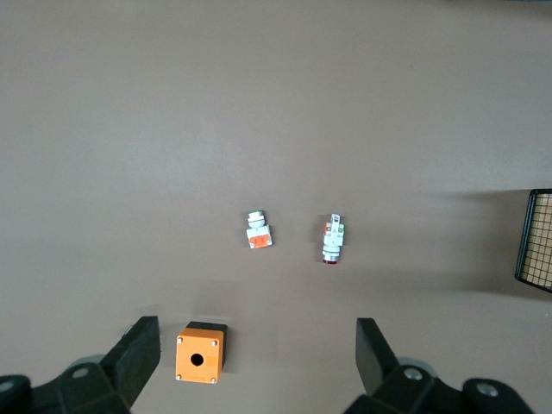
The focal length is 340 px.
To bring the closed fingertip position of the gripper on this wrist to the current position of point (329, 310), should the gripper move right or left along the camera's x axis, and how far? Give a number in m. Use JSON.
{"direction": "right", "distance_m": 0.100}

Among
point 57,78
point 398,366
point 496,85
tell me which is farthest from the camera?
point 57,78

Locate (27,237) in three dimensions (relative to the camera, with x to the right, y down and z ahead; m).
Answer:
(-0.467, 0.050, 0.615)

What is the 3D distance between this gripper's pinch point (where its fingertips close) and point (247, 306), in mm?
454

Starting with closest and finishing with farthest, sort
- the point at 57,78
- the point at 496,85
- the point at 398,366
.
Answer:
the point at 398,366
the point at 496,85
the point at 57,78

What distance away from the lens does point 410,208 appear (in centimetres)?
57.6

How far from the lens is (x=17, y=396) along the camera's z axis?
0.310 feet

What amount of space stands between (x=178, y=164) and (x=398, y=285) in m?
0.441

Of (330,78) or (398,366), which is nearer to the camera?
(398,366)

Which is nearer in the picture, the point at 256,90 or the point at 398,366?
the point at 398,366

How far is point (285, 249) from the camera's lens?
592 mm

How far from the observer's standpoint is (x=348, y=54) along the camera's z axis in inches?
22.31

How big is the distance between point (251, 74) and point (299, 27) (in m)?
0.115

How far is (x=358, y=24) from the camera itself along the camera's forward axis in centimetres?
56.3

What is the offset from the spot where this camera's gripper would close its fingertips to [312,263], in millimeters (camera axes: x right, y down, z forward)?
(70, 31, 427)

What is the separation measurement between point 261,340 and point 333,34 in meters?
0.550

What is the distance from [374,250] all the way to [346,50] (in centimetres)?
34.7

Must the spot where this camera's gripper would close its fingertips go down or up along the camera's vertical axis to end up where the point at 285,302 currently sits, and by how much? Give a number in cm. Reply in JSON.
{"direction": "down", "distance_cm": 10.2}

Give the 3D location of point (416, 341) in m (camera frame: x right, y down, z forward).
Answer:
(0.243, 0.231, 0.588)

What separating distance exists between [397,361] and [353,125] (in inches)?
19.91

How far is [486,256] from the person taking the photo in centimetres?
57.3

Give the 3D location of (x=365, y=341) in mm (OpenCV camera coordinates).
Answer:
(35, 53, 134)

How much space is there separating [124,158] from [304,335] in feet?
1.487

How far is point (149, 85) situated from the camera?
587 mm

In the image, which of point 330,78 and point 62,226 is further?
point 62,226

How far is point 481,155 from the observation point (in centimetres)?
56.4

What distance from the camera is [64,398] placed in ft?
0.305
